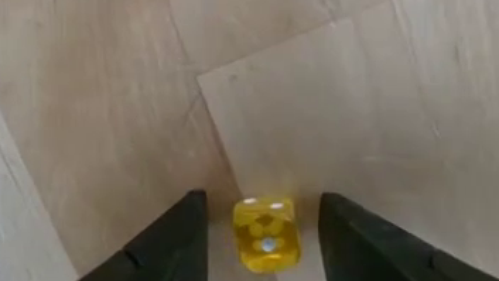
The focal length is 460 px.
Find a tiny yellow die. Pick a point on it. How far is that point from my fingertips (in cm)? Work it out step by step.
Where the fingertips would meet: pixel (271, 212), depth ~ 10.9 cm
Tiny yellow die: pixel (267, 233), depth ~ 10.0 cm
Ahead = object depth - fingertip depth = 10.0 - 10.9 = -0.9 cm
Right of the fingertips ~ -0.2 cm
Down from the fingertips ~ 0.3 cm
Straight-line distance = sqrt(ahead**2 + right**2 + down**2) = sqrt((-0.9)**2 + (-0.2)**2 + 0.3**2) = 1.0 cm
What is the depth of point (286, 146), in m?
0.104
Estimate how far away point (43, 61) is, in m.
0.105
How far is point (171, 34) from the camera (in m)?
0.102
